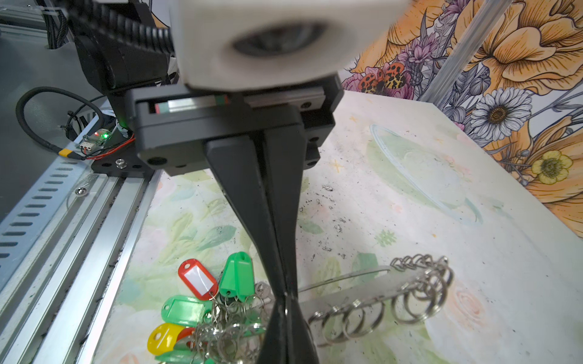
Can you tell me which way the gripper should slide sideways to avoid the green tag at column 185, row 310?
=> Right.
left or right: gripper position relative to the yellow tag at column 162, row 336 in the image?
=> Right.
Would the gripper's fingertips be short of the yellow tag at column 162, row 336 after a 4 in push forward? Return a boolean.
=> False
